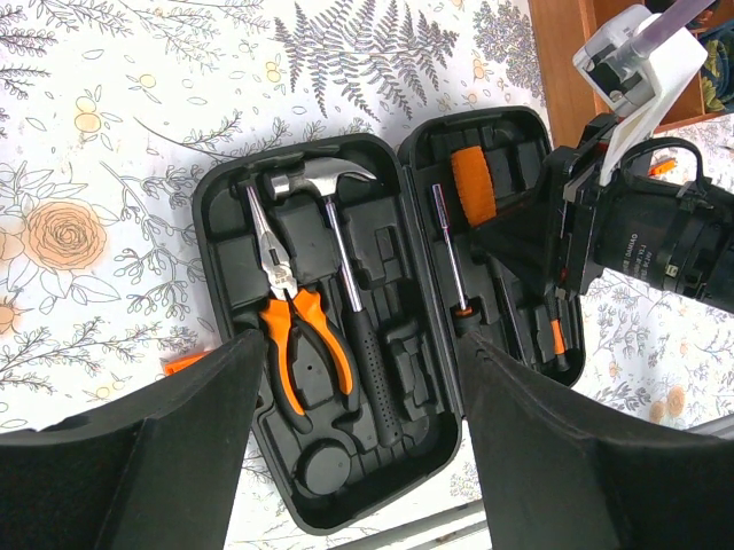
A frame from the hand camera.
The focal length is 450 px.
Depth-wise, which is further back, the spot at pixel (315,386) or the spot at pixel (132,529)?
spot at pixel (315,386)

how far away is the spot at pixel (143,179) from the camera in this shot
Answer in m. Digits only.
0.263

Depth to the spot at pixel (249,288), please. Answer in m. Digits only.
0.268

